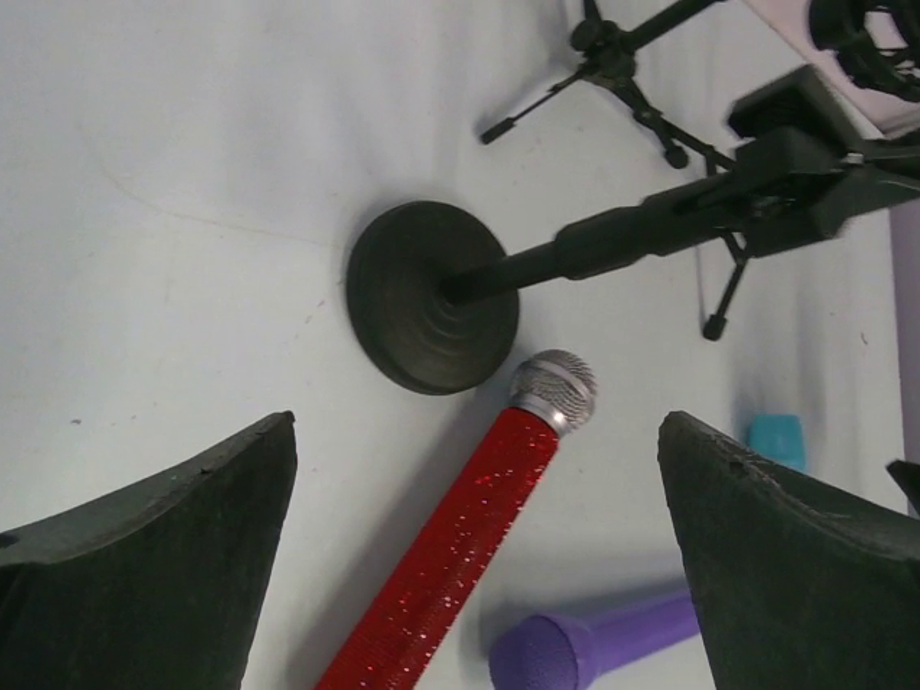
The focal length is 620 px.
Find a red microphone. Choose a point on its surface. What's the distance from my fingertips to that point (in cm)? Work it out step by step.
Where the fingertips would meet: at (475, 424), depth: about 14.9 cm
Red microphone: at (465, 539), depth: about 31.0 cm
Forward = object depth - fingertip depth = 31.0 - 14.9 = 16.1 cm
Right of the fingertips: about -0.7 cm
Down from the fingertips: about 7.8 cm
Straight-line distance = sqrt(forward^2 + right^2 + down^2) = sqrt(16.1^2 + (-0.7)^2 + 7.8^2) = 17.9 cm
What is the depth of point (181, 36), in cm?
28.8
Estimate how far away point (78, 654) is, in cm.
6.9
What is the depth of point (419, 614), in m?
0.290
